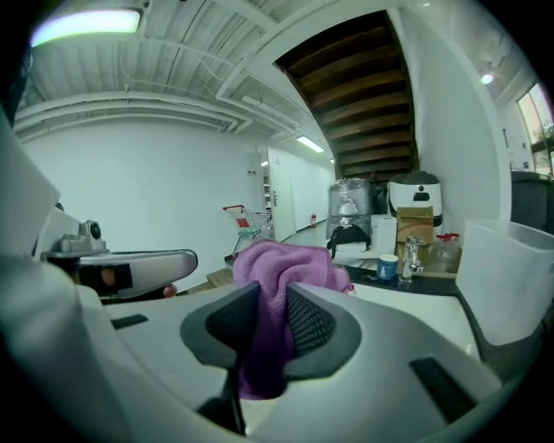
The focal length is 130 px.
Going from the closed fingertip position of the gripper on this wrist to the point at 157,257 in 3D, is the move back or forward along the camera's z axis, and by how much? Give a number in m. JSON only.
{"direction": "back", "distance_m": 0.021}

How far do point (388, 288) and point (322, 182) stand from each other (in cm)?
479.1

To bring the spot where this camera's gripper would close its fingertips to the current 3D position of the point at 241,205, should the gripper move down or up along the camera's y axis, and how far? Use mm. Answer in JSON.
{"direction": "up", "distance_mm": 223}

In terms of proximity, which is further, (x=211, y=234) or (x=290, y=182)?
(x=290, y=182)

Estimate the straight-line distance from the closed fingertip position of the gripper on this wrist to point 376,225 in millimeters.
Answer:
1196

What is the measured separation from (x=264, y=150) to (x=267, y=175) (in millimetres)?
609

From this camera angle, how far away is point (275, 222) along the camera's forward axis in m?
2.645

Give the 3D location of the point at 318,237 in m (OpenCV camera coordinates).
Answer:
(1.008, 0.463, 2.959)

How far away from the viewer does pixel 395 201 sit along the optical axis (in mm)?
1021

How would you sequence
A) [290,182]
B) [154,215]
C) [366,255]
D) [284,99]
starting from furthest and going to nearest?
[290,182] → [284,99] → [154,215] → [366,255]

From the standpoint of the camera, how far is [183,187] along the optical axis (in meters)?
1.545

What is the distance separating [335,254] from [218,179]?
1906 mm

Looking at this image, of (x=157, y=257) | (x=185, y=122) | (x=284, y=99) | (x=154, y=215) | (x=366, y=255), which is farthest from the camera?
(x=284, y=99)

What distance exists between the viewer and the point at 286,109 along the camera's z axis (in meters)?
1.926

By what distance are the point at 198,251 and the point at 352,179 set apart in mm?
2247

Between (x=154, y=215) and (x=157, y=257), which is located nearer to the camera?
(x=157, y=257)

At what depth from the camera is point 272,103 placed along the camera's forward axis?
1747 millimetres

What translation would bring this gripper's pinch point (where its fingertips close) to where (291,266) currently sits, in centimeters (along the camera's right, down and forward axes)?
(2.2, -0.9, 0.8)

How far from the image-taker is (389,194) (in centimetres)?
113.1

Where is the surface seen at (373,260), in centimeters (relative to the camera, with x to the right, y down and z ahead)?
(94.9, 40.8, 105.3)

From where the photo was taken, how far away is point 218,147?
1885 mm

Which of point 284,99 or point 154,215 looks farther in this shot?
point 284,99

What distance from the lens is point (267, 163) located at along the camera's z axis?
2455 millimetres

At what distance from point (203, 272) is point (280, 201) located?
6.488 feet

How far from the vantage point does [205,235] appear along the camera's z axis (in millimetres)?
1787

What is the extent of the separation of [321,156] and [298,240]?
3.376 metres

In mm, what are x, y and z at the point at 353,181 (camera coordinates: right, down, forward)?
(899, -420, 1337)
